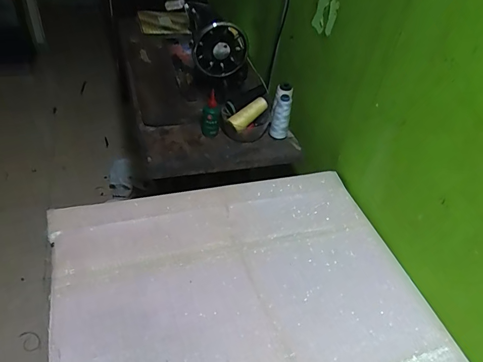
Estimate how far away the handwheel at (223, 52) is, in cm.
94.6
